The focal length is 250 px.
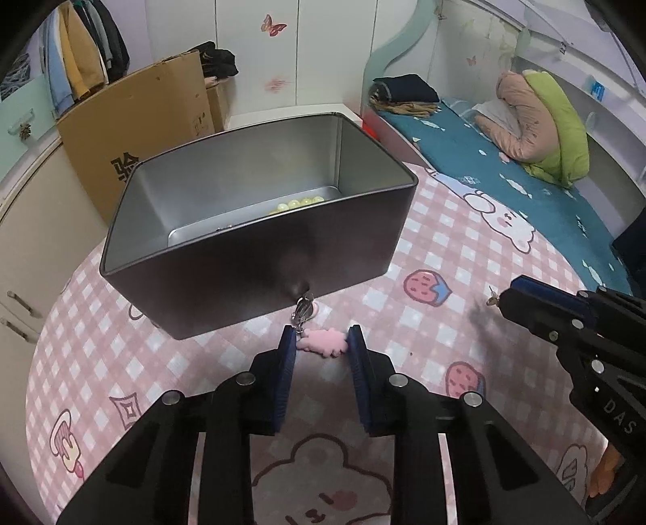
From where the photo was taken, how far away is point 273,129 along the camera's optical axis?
0.467 ft

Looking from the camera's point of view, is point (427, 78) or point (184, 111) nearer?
point (184, 111)

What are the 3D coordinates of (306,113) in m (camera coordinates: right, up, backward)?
(-0.094, 0.808, -1.097)

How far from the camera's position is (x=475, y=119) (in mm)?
1049

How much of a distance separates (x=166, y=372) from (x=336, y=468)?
0.343 feet

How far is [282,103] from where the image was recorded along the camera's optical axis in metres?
1.150

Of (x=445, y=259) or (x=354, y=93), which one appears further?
(x=354, y=93)

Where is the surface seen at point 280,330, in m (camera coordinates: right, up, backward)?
(-0.024, -0.033, -0.133)

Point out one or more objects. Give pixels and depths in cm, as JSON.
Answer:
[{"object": "cardboard box", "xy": [137, 117], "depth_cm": 43.0}, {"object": "metal clip", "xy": [305, 310], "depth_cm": 13.9}, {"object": "dark metal tin", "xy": [259, 259], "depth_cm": 9.9}, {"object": "pink checked tablecloth", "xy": [444, 250], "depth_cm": 16.8}]

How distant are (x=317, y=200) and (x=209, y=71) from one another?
3.438ft

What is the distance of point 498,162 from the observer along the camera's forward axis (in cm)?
86.7

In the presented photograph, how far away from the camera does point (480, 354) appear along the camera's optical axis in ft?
0.405

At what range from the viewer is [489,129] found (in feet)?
3.205

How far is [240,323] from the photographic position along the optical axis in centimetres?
13.4

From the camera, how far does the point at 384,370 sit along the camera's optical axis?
0.283ft

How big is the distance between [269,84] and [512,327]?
1.432 meters

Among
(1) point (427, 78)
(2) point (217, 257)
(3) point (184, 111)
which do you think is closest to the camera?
(2) point (217, 257)

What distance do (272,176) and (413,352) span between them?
0.497 feet
